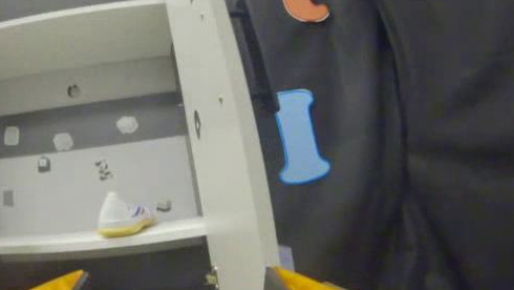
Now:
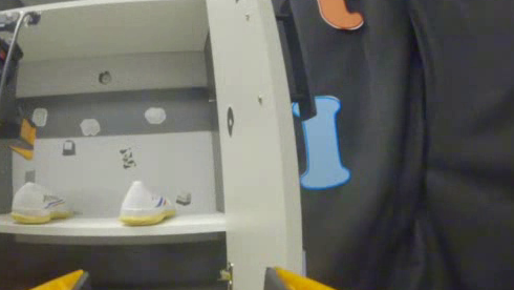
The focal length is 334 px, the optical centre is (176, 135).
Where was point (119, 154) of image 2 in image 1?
[94, 167]
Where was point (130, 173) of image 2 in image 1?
[107, 185]
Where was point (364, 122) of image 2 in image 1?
[339, 112]
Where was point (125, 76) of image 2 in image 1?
[93, 87]
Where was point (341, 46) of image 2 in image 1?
[309, 39]
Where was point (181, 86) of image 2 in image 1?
[151, 93]
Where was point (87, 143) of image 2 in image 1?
[62, 158]
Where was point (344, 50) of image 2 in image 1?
[313, 43]
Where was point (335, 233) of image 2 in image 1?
[322, 225]
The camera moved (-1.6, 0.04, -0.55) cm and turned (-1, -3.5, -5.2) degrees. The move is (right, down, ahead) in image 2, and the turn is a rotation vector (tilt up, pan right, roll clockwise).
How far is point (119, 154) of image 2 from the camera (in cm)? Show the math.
Same point in image 1: (94, 167)
Lens distortion: too large to triangulate
Estimated depth ~ 81.4 cm
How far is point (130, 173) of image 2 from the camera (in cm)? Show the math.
Same point in image 1: (107, 185)
Lens distortion: too large to triangulate
Estimated depth ~ 80.7 cm
